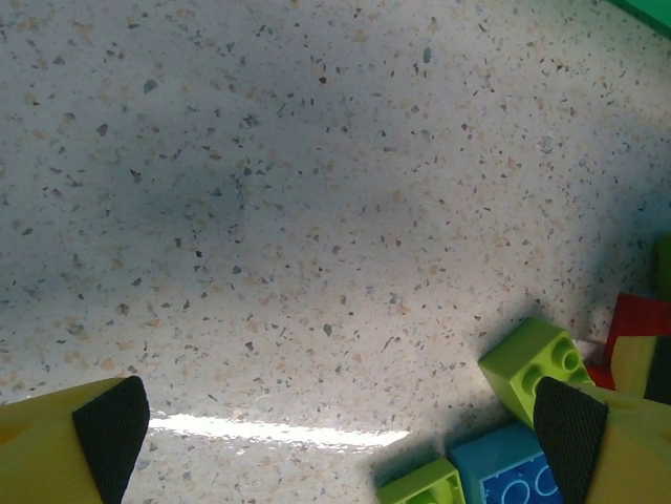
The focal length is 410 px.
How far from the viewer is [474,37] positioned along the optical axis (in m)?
0.153

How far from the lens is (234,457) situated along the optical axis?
140mm

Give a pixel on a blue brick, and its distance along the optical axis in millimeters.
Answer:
(509, 473), 154 millimeters

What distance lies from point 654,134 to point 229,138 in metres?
0.191

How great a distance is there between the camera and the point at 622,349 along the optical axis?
16.4 cm

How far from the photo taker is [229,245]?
0.436ft

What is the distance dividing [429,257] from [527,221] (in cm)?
4.8

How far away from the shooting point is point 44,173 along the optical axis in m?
0.115

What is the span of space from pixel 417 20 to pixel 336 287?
0.327 feet

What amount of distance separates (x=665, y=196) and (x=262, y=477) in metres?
0.217

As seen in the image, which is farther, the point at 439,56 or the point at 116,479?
the point at 439,56

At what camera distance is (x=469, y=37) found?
0.499 ft

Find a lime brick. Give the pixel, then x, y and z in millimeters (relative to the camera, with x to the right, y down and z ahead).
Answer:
[535, 368], at (76, 44, 154)

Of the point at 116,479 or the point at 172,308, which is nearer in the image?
the point at 116,479

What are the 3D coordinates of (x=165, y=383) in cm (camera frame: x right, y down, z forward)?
(-5.5, 4.3, 13.1)

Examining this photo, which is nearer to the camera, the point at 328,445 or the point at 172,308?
the point at 172,308

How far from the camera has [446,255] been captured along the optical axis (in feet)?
0.520

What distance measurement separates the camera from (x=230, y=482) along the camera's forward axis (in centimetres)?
14.1

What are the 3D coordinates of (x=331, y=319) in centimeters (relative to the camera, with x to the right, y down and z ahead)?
(-0.1, 2.4, 14.7)
